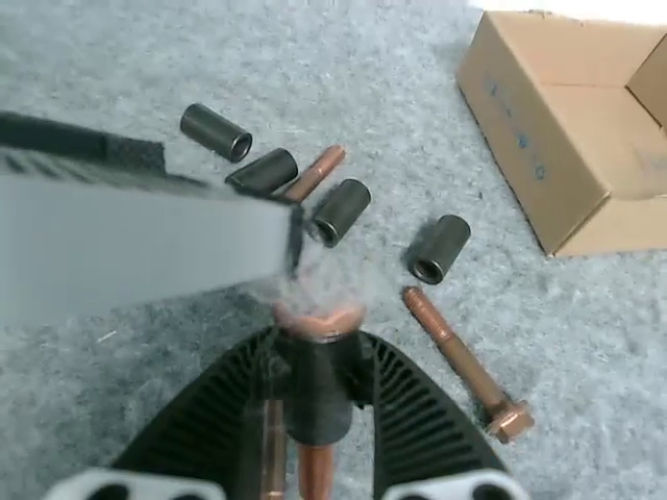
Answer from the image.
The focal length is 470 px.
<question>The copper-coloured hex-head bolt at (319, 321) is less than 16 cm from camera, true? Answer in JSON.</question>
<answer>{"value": true}</answer>
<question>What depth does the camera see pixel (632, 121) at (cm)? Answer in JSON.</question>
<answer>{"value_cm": 34.5}</answer>
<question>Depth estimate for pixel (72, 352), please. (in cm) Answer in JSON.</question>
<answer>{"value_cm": 17.6}</answer>
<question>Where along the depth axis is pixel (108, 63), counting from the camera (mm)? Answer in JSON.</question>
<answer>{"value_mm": 276}</answer>
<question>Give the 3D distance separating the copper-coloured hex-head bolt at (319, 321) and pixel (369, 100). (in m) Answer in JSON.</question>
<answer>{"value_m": 0.234}</answer>
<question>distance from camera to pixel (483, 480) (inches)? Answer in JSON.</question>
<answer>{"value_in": 3.0}</answer>
